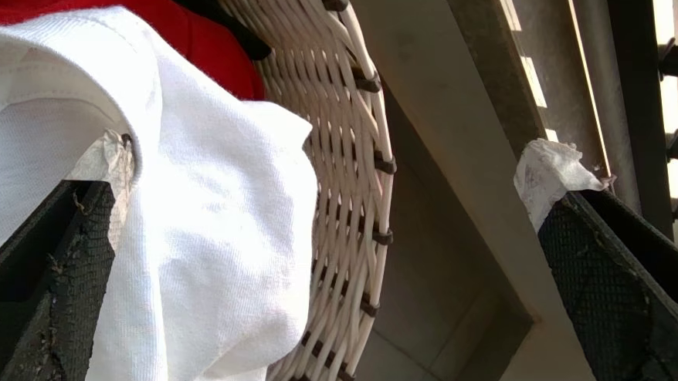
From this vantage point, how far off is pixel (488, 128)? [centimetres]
55.1 centimetres.
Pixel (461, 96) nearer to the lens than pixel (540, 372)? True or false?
True.
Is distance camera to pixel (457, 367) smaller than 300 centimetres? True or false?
True.
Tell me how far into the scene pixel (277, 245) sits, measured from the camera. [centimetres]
14.7 centimetres.
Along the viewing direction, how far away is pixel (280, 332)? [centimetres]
14.7 centimetres.
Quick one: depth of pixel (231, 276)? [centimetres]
13.8 centimetres.
